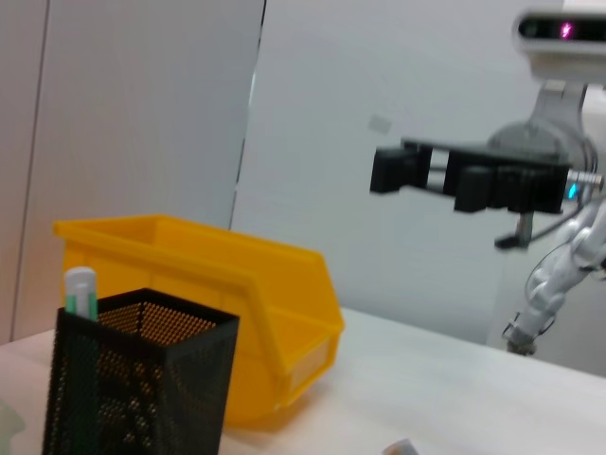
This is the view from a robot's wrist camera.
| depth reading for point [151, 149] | 658 mm |
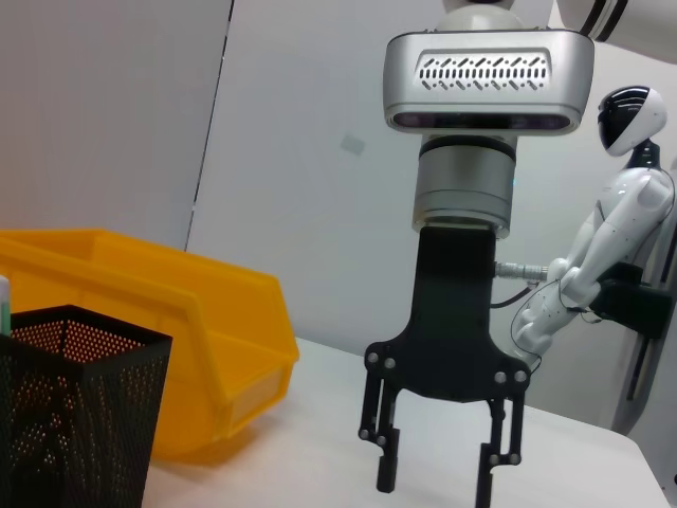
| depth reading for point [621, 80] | 2343 mm |
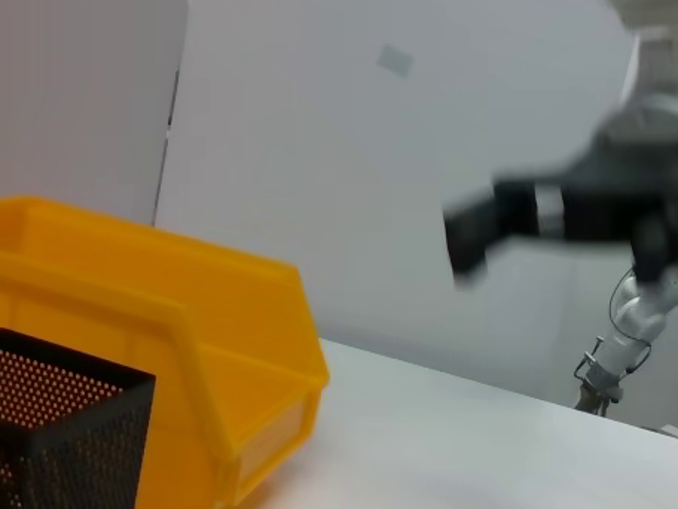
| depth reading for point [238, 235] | 879 mm |
